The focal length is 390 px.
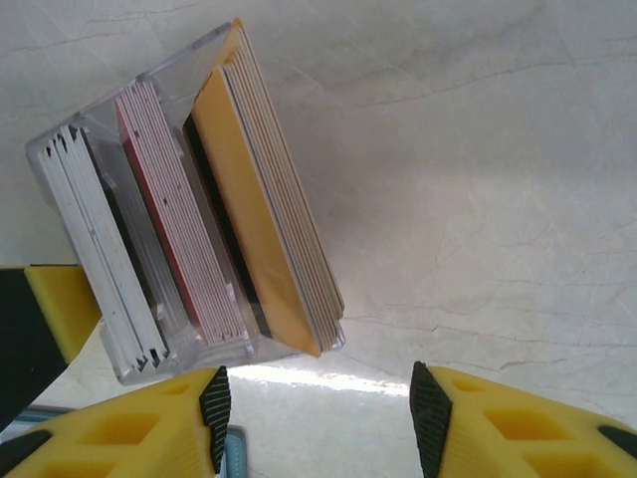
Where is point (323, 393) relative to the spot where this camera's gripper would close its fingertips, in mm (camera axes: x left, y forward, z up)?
(-4, 101, -41)

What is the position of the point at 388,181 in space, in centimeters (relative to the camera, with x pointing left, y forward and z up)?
(-3.3, 17.3, 2.6)

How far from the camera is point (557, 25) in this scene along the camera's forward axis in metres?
0.153

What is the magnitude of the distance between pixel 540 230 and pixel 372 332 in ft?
0.282

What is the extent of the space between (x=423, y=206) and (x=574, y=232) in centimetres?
6.3

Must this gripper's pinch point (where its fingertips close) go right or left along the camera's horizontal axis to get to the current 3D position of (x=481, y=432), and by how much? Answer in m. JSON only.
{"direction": "right", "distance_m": 0.025}

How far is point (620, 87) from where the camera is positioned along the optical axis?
0.152 metres

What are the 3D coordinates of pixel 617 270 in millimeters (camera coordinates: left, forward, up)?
(-128, 163, -13)

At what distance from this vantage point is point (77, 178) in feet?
0.447

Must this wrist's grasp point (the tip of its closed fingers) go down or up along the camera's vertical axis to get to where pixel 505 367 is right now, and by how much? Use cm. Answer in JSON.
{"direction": "down", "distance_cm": 2.3}

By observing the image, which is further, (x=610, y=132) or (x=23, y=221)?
(x=23, y=221)

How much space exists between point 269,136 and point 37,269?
3.59 inches

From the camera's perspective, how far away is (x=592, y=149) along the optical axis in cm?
15.7

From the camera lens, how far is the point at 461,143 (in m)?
0.165

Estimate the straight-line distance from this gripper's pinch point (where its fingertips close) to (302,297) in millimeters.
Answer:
27

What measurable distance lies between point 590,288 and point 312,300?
130mm

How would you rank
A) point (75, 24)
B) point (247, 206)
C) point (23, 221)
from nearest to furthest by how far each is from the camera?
point (247, 206)
point (75, 24)
point (23, 221)

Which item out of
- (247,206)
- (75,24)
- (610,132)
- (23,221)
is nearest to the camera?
(247,206)

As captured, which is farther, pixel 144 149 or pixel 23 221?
pixel 23 221

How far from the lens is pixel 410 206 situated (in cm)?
17.3

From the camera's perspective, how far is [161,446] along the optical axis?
5.9cm

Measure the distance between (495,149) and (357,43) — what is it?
0.074 meters

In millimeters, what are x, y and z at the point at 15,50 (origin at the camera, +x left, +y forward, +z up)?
(148, 193, 94)

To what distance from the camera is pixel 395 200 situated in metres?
0.173

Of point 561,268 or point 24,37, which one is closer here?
point 561,268

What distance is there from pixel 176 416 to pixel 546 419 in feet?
0.206

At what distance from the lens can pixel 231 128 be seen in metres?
0.108
